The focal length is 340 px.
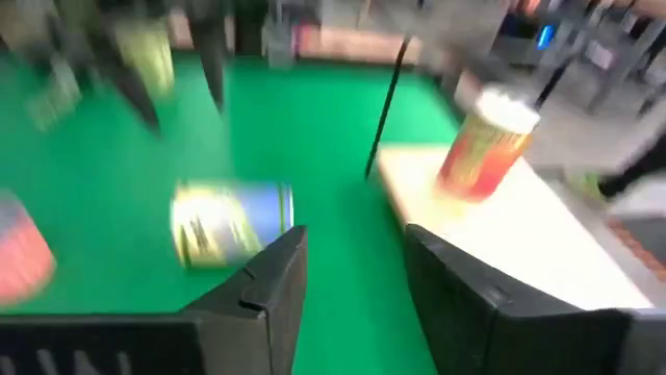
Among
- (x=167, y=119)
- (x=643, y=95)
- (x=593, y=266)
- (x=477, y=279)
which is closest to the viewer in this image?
(x=477, y=279)

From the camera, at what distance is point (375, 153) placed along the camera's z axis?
16.06 inches

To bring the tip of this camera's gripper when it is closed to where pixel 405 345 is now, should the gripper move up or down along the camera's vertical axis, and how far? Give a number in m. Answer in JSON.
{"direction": "down", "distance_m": 0.112}

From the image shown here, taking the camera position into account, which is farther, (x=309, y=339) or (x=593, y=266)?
(x=593, y=266)

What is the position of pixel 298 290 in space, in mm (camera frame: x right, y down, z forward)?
(-8, 27, 87)

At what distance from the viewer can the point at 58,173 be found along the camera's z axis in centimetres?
34.9

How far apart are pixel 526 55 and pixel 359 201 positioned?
3.137 m

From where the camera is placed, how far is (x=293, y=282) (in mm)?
82

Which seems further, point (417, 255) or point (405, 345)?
point (405, 345)

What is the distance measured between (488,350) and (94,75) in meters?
0.599

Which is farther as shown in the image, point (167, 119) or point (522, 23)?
point (522, 23)

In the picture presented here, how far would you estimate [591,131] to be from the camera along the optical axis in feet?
7.701

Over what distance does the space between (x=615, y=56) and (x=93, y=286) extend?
328.4 centimetres

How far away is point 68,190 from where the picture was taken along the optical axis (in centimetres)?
33.5

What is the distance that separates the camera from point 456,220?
338mm

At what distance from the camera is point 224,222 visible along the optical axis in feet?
0.903

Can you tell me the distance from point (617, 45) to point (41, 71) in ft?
10.564

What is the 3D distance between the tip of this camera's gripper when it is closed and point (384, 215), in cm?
27.8

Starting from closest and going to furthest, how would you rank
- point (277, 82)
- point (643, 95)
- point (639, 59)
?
point (277, 82) < point (639, 59) < point (643, 95)

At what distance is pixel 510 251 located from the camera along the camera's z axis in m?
0.319

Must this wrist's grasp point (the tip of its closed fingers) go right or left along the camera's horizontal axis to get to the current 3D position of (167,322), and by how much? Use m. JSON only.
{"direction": "left", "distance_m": 0.027}

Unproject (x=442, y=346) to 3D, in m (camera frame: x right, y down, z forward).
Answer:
(0.026, 0.038, 0.079)

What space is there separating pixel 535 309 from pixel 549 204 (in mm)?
392

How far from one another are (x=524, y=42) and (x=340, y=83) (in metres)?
2.914

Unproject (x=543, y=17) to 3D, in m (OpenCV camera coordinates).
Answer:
(1.700, -1.338, 2.687)

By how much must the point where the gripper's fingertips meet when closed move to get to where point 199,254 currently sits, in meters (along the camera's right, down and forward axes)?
(-0.119, 0.039, 0.171)

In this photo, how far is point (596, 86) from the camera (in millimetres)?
2764
